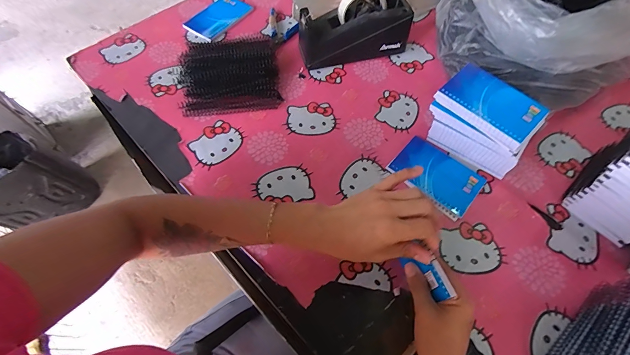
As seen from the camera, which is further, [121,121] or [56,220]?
[121,121]

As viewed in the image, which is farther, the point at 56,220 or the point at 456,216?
the point at 456,216

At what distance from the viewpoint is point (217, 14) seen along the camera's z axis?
0.721 meters

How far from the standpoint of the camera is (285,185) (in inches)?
20.05

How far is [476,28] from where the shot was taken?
516 millimetres

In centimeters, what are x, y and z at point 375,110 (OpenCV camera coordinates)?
(10.9, -11.9, 57.5)

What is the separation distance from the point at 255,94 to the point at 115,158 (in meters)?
1.388

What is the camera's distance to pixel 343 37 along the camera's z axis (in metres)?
0.581

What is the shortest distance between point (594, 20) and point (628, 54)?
12.4 cm

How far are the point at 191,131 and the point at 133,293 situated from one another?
1075 mm

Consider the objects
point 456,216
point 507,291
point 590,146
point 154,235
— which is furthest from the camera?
point 590,146

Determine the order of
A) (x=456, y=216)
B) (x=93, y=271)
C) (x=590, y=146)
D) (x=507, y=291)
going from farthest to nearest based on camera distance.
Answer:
1. (x=590, y=146)
2. (x=456, y=216)
3. (x=507, y=291)
4. (x=93, y=271)

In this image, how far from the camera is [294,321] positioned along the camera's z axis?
41.9cm

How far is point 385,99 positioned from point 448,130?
0.447ft

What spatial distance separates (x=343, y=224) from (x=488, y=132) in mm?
251

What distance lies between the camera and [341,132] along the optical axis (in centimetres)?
55.5

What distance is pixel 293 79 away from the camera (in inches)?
24.30

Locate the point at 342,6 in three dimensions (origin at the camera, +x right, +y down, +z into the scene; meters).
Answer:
(0.050, -0.304, 0.568)

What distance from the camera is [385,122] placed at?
561 mm

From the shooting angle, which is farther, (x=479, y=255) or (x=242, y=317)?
(x=242, y=317)

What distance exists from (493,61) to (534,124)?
0.450 feet

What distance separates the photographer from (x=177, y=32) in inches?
27.00

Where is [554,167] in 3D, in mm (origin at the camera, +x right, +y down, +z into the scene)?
(387, -16, 508)
